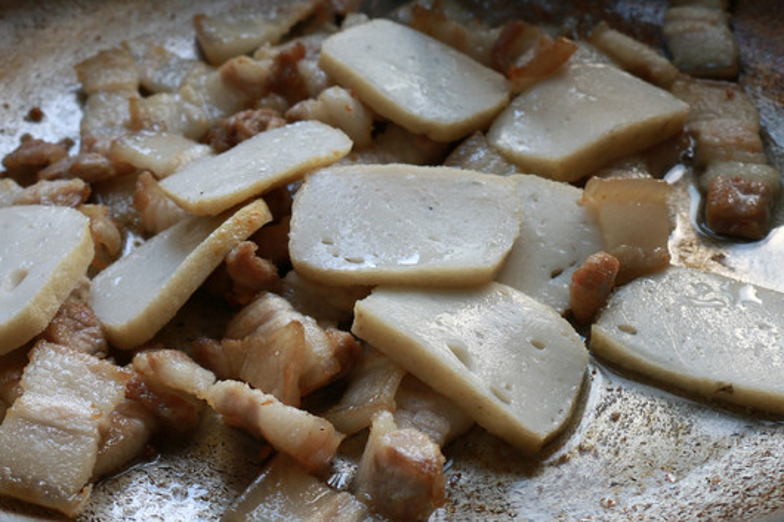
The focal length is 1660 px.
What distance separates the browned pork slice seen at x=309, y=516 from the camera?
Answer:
approx. 33.9 cm
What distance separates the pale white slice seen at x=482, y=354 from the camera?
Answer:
approx. 36.0 cm
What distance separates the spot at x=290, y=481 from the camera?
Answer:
approx. 34.6 cm
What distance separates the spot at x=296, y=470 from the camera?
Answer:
approx. 34.8 cm
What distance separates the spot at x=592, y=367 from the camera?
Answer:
approx. 37.7 cm
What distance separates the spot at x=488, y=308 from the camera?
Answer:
approx. 37.0 cm
